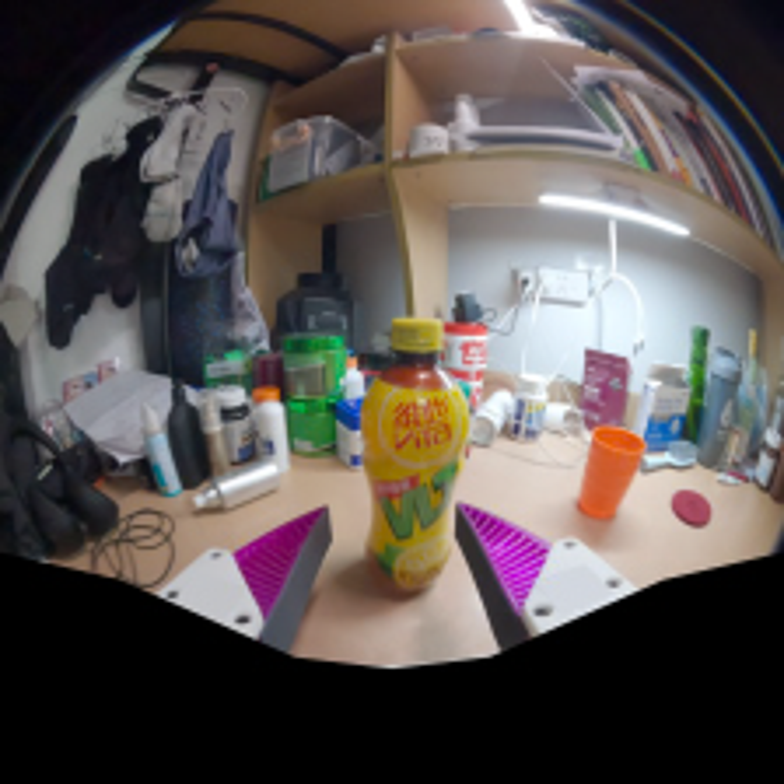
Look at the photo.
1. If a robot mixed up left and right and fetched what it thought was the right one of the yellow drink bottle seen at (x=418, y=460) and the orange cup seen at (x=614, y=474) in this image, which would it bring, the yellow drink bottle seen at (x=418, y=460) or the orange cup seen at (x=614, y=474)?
the yellow drink bottle
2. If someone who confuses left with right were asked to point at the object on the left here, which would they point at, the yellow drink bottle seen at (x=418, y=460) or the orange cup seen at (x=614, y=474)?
the orange cup
